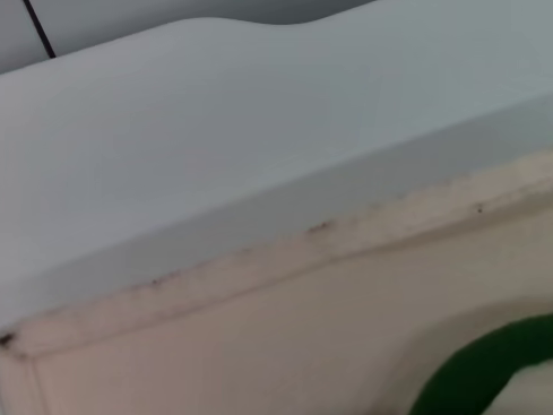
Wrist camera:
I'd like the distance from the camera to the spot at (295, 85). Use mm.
Depth: 293 millimetres.
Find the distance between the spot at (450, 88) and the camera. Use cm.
It's roughly 28.9 centimetres from the lens.
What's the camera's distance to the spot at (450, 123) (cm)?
About 28.1 centimetres from the camera.
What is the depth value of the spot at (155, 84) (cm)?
I'd estimate 29.5 centimetres.
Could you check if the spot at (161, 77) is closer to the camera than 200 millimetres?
No.
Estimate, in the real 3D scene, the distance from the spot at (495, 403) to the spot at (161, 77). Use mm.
They're about 187 millimetres apart.
